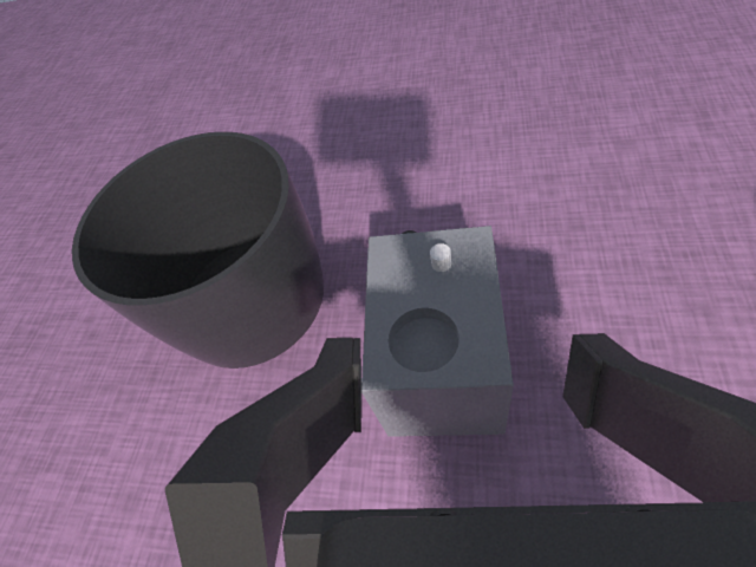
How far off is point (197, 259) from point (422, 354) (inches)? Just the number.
7.9
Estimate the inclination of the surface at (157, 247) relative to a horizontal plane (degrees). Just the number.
85
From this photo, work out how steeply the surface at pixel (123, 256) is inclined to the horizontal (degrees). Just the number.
88
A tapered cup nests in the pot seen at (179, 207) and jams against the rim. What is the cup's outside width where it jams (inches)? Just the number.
4.4
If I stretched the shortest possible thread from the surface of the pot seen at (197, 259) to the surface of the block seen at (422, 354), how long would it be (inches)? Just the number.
1.5
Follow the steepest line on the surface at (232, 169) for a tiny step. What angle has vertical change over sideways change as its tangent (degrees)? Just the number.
88
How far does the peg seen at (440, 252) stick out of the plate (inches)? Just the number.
0.4
